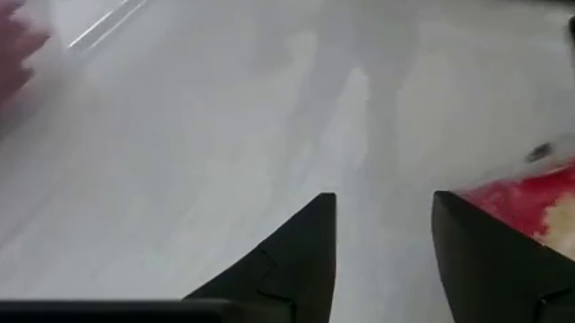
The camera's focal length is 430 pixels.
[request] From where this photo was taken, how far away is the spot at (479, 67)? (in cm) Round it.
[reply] 39
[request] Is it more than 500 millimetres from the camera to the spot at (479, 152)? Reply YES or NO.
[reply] NO
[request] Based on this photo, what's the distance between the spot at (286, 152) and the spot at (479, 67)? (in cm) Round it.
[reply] 22
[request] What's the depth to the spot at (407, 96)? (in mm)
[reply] 358
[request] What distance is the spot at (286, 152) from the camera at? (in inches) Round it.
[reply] 12
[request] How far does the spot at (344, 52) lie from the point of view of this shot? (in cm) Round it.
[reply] 40
